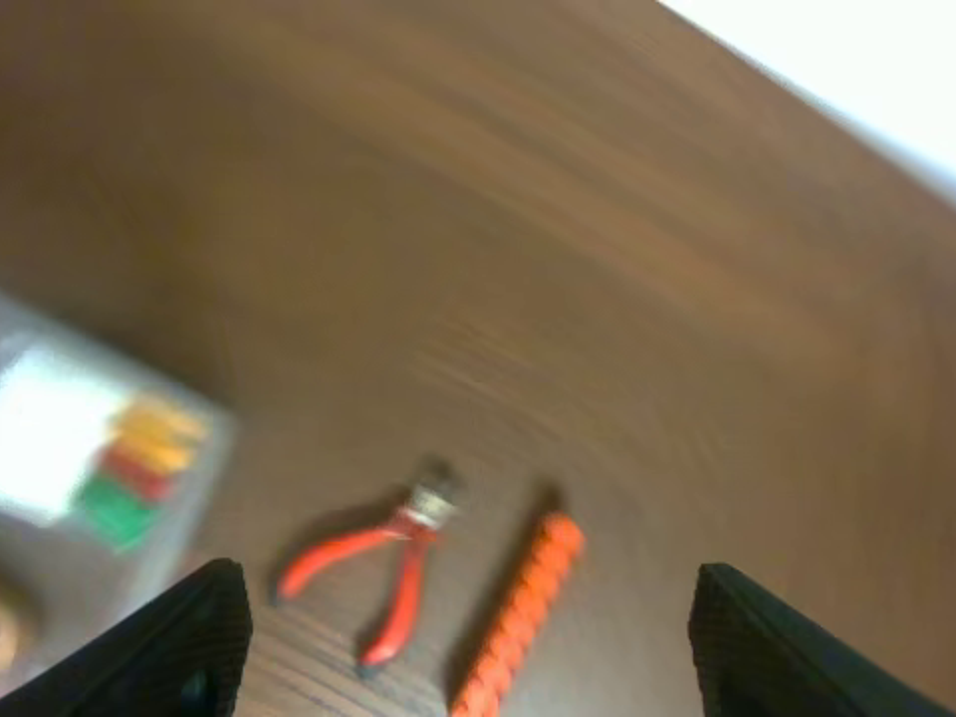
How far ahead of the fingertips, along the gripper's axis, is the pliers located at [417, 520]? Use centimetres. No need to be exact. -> 20
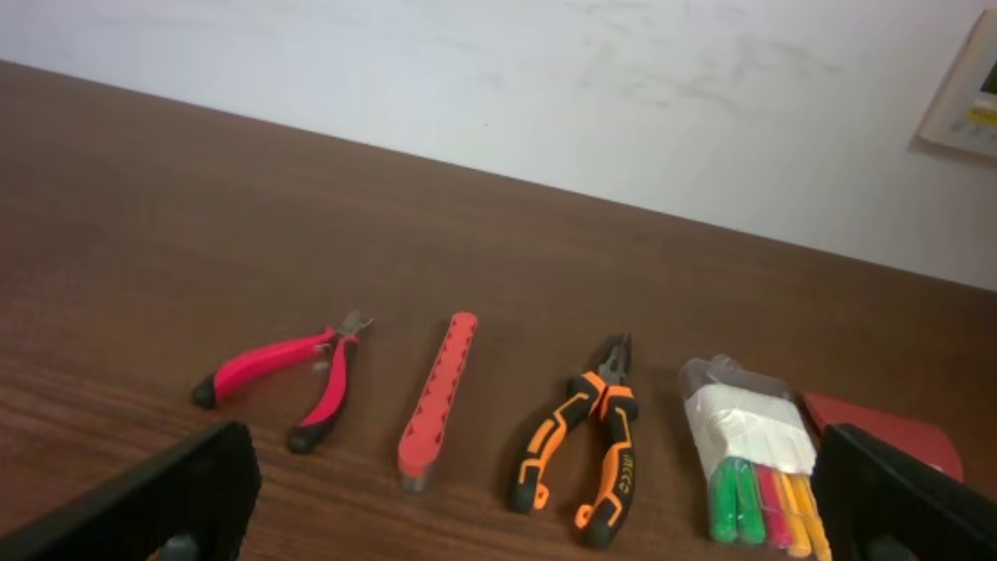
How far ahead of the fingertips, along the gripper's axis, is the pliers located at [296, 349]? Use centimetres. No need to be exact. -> 20
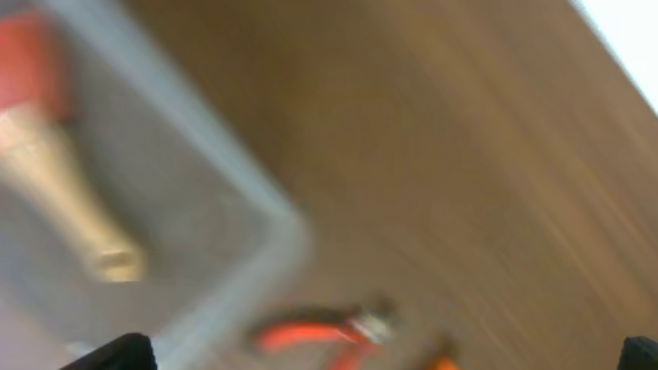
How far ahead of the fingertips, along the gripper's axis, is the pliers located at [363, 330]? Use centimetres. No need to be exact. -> 21
